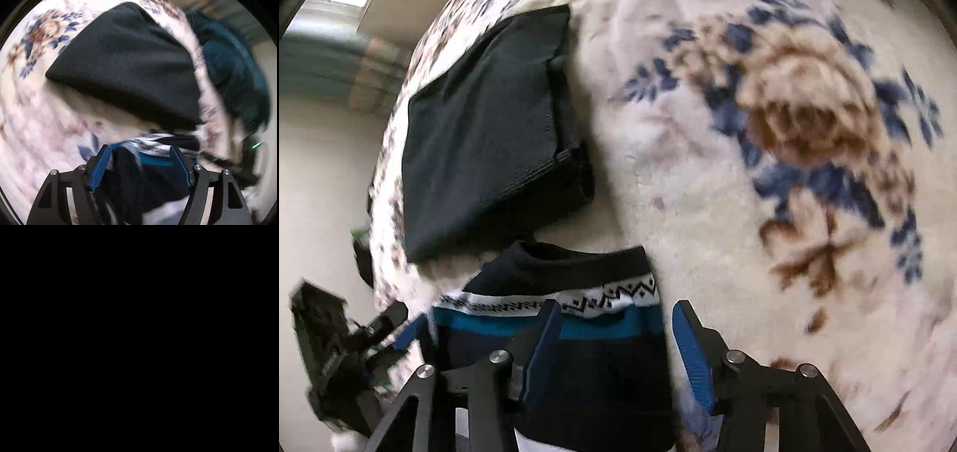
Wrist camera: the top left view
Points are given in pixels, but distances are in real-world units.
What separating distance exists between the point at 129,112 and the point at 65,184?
4.76 inches

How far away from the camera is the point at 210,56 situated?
0.361 meters

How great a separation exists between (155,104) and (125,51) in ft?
0.289

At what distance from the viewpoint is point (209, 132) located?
0.270 metres

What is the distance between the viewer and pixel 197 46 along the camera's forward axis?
1.334ft

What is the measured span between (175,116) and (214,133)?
0.758 ft

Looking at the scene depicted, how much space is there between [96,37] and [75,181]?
16.7cm

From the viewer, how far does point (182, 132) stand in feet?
0.637

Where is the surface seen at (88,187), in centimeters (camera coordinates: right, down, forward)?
(-3.3, 4.4, 5.0)

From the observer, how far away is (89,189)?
50 millimetres

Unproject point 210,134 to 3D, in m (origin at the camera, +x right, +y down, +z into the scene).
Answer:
(0.213, 0.053, 0.268)

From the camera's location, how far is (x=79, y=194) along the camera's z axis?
0.129 ft

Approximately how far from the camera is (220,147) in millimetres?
296

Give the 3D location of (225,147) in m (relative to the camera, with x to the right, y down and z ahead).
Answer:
(0.366, 0.129, 0.330)

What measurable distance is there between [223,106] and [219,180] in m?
0.454

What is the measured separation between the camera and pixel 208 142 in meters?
0.258

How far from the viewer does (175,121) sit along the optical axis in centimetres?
17.0
